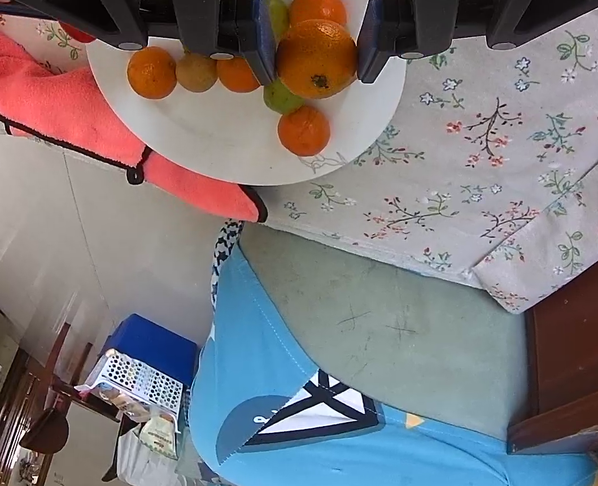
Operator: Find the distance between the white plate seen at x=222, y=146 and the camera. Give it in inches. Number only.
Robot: 11.9
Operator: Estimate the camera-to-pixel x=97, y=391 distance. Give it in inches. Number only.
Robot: 59.1
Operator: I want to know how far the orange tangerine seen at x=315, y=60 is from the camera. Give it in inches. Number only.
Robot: 5.2
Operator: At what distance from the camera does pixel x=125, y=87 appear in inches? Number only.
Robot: 10.4
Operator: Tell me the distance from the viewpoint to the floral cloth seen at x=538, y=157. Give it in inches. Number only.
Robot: 10.5
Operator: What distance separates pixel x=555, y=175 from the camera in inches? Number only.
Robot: 11.0
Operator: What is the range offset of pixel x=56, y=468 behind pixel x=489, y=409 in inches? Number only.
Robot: 124.0
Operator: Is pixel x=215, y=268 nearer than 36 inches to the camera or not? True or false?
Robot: True
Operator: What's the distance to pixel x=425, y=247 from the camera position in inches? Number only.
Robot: 15.0
